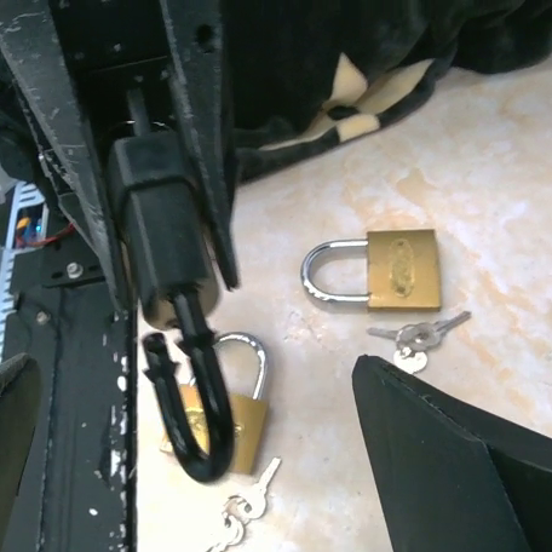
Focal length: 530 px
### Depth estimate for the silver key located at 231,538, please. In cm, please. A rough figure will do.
It's 34 centimetres away.

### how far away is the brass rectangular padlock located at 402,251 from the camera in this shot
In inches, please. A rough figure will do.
15 inches or so.

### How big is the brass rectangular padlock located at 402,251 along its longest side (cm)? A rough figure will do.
My estimate is 10 centimetres.

